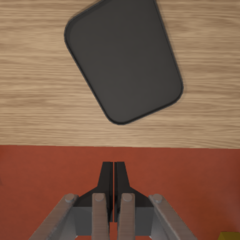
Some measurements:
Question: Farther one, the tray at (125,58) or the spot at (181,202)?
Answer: The spot at (181,202)

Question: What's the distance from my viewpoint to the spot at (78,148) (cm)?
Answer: Approx. 135.2 cm

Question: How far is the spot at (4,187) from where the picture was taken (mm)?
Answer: Approx. 1516 mm

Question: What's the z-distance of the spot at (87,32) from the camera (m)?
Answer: Approx. 0.357 m

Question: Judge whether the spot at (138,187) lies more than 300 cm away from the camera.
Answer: No

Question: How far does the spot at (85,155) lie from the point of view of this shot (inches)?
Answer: Approx. 54.3 in

